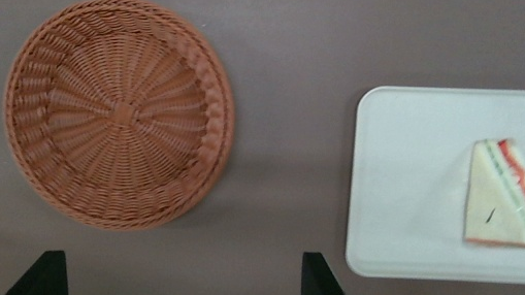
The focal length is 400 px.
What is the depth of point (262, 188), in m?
0.559
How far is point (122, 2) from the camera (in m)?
0.475
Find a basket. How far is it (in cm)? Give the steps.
Pixel: (119, 102)
Endpoints: (5, 113), (233, 113)
Apparent size = 233 − 5 = 228 px
Physical size ≈ 28.8 cm
Distance = focal length × physical size / apparent size = 400 × 28.8 / 228 = 50.5 cm
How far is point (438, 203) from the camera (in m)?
0.550
